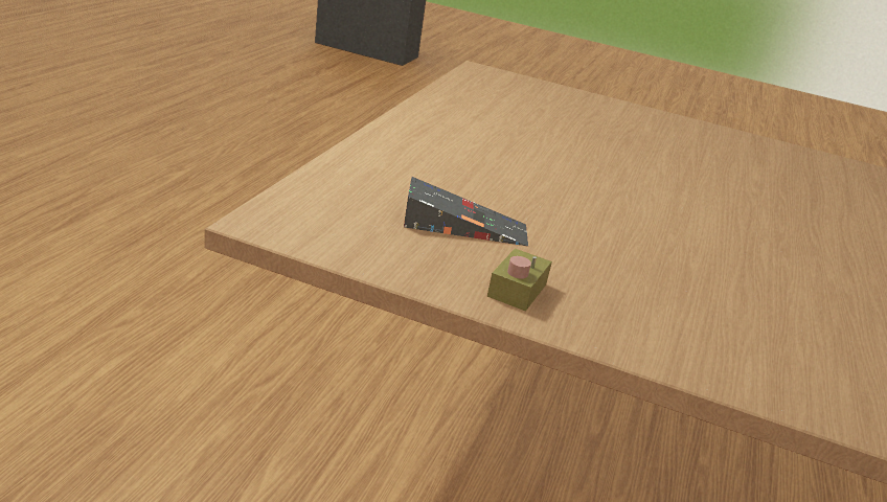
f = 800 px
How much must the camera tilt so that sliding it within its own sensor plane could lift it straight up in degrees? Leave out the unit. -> 29
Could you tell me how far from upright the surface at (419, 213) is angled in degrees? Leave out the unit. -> 0
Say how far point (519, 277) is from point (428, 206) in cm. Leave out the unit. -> 18
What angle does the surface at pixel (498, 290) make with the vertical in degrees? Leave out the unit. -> 0
